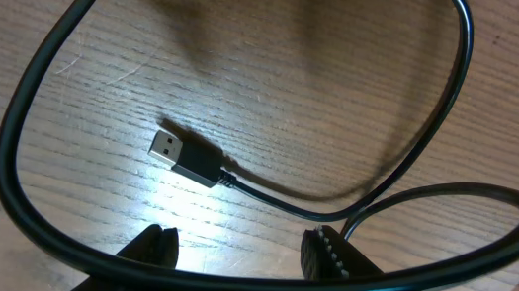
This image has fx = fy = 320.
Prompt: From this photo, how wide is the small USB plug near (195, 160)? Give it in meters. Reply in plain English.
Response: A gripper closing on the small USB plug near (195, 160) needs an opening of about 0.016 m.

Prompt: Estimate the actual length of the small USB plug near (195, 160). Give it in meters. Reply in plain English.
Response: The length of the small USB plug near (195, 160) is about 0.035 m.

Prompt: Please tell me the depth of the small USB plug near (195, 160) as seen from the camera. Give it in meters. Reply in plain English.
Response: The z-distance from the camera to the small USB plug near (195, 160) is 0.146 m.

